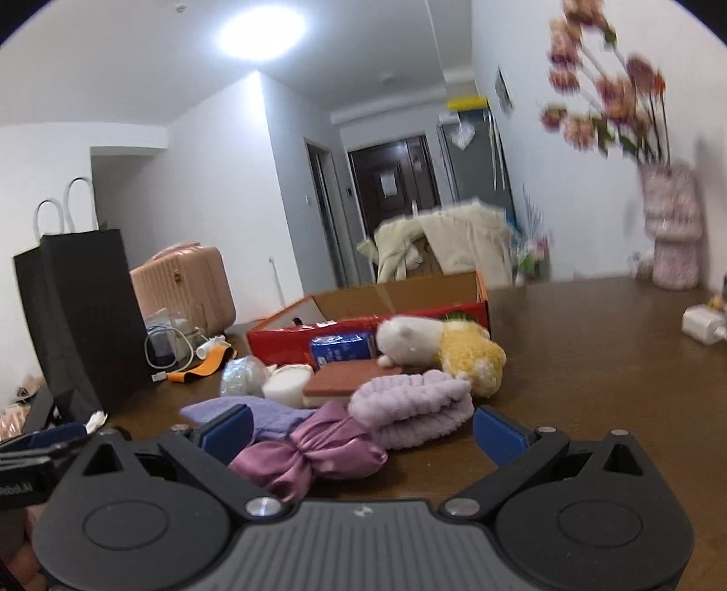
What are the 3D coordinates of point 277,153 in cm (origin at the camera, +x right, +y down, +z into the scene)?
(-81.5, -160.9, 275.1)

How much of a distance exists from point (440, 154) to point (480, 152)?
5.912ft

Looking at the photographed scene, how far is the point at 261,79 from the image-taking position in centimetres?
246.0

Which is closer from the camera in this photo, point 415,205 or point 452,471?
point 452,471

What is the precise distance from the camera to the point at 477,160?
8.718 ft

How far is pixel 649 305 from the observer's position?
40.0 cm

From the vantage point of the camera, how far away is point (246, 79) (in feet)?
7.995

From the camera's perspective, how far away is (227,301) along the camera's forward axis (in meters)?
0.814

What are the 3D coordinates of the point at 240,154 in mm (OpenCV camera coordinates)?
(-1176, -1621, 2715)

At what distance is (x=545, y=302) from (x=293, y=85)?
12.196ft

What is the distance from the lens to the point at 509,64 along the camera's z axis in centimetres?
139.8

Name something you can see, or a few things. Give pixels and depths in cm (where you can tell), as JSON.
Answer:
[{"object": "blue tissue pack", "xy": [341, 348], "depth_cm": 39.6}, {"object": "brown sponge block", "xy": [350, 384]}, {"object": "black paper bag", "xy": [82, 318], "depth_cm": 42.1}, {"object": "pink satin bow", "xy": [314, 450], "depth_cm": 22.5}, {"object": "lilac fluffy headband", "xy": [411, 407], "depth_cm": 25.2}, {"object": "open red cardboard box", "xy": [364, 325], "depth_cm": 41.0}]

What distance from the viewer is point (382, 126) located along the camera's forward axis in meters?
4.249

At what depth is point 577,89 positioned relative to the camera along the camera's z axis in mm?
475

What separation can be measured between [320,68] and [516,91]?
7.249 feet

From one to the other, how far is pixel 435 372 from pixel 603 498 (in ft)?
0.797

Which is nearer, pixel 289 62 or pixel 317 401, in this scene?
pixel 317 401

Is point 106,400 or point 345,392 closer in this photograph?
point 345,392
